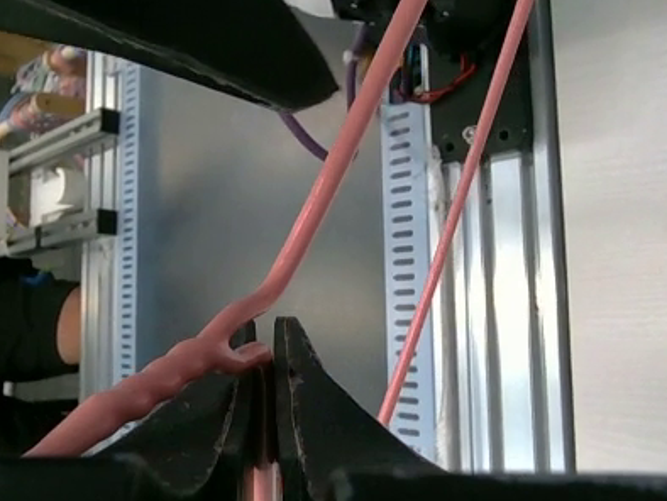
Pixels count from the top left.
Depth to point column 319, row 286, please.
around 54.4 cm
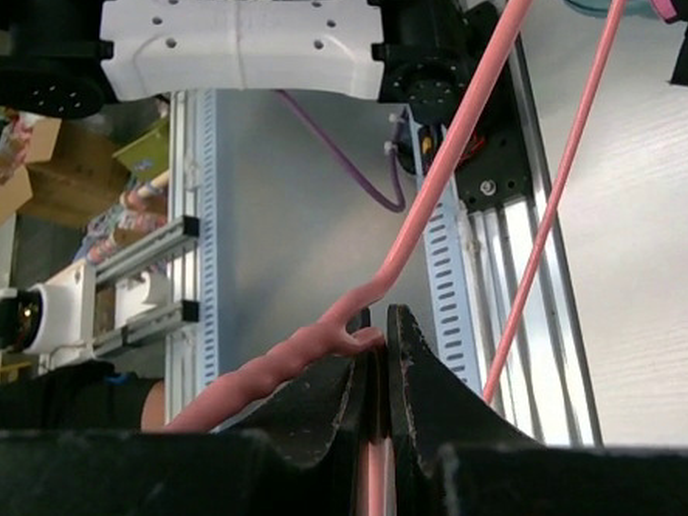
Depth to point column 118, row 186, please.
around 267.2 cm
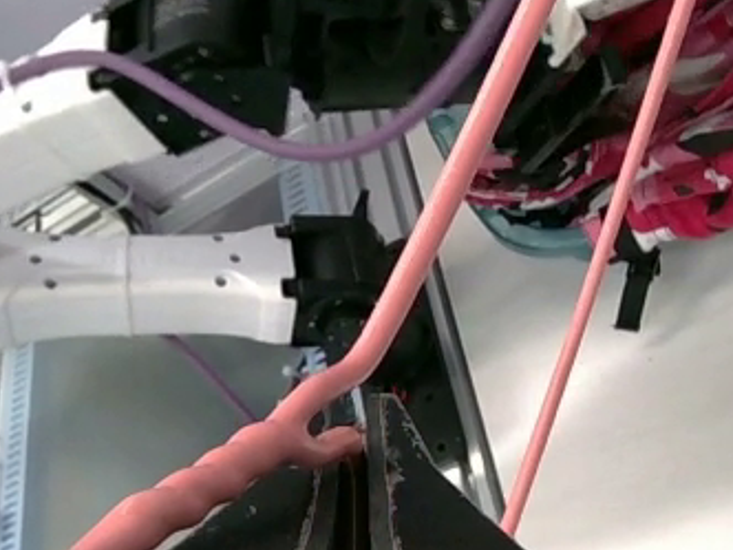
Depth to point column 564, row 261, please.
around 62.8 cm
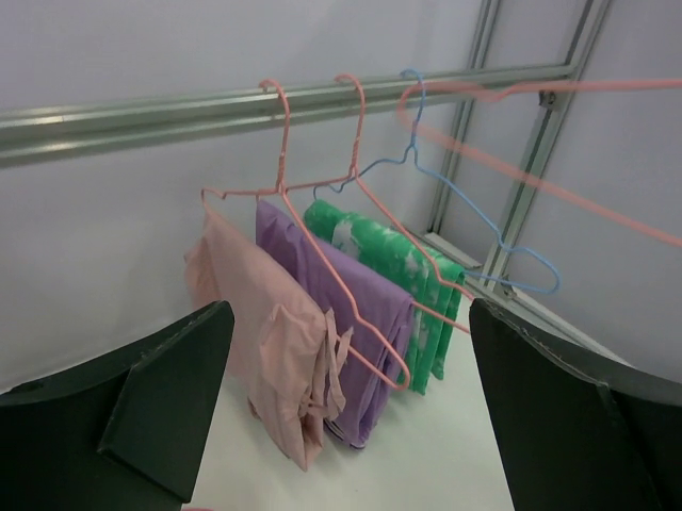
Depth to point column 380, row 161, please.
around 92.9 cm
